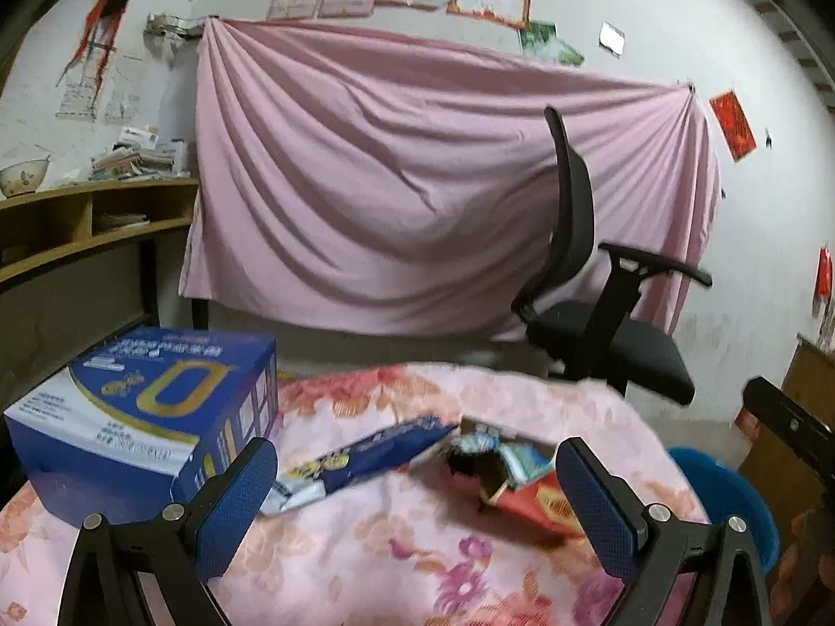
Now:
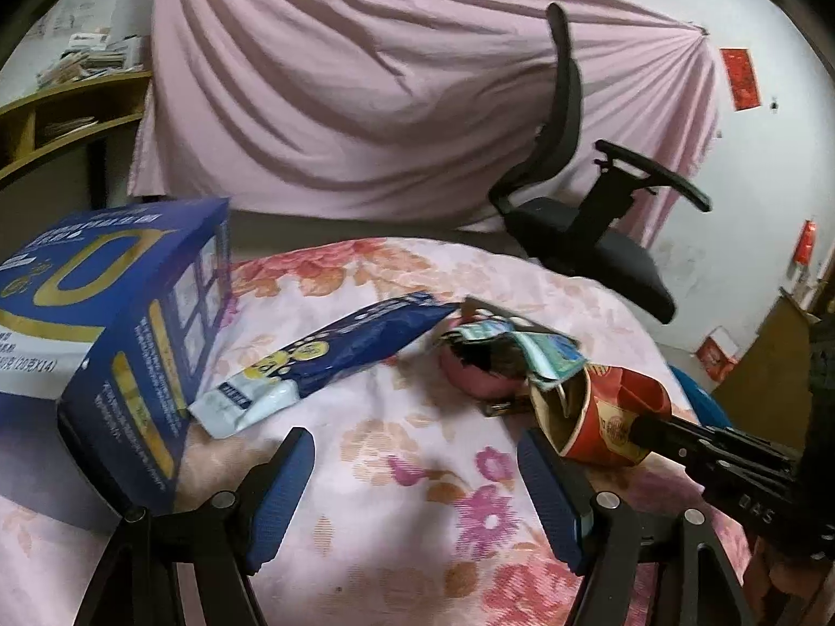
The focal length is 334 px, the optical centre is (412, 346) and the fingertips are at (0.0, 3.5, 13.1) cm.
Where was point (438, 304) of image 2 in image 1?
[441, 426]
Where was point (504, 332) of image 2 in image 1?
[491, 446]
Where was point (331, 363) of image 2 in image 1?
[350, 471]
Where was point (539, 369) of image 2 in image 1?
[514, 474]
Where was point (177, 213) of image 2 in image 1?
[235, 348]
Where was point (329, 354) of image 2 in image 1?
[349, 464]
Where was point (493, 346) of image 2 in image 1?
[476, 455]
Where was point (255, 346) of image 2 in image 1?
[295, 455]
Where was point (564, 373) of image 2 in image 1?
[533, 477]
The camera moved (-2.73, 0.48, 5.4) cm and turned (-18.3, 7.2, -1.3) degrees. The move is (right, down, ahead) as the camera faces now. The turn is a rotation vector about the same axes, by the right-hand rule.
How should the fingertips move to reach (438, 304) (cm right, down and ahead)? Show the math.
Same point in image 1: (441, 426)
Lens distortion: small
Without the rotation = (441, 426) rotated by (18.3, -7.2, 1.3) degrees = (398, 318)
Disparity in x = 398 - 438 = -40 px
Pixels from centre = 398 - 412 = -14 px
Depth = (focal length * move right - pixels from centre * move ahead) / disparity = (334 * (-2.73) - (-14) * 5.4) / (-40) = (-911.82 - (-75.6)) / (-40) = -836.22 / (-40) = 20.9 cm
Right of the camera = (x - centre x) * depth / focal length = (438 - 412) * 20.9 / 334 = 1.6 cm
Down from the camera = (y - centre y) * depth / focal length = (304 - 346) * 20.9 / 334 = -2.6 cm
From the fingertips = (right, down, depth) - fingertips = (1.6, -2.6, 20.9) - (0.0, 3.5, 13.1) = (1.6, -6.1, 7.8) cm
Between the fingers? no
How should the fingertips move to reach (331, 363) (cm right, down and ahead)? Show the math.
Same point in image 1: (350, 471)
Lens distortion: too large to triangulate
Depth ~ 14.2 cm
Right of the camera = (x - centre x) * depth / focal length = (331 - 412) * 14.2 / 334 = -3.4 cm
Down from the camera = (y - centre y) * depth / focal length = (363 - 346) * 14.2 / 334 = 0.7 cm
From the fingertips = (right, down, depth) - fingertips = (-3.4, 0.7, 14.2) - (0.0, 3.5, 13.1) = (-3.4, -2.8, 1.1) cm
Between the fingers? no
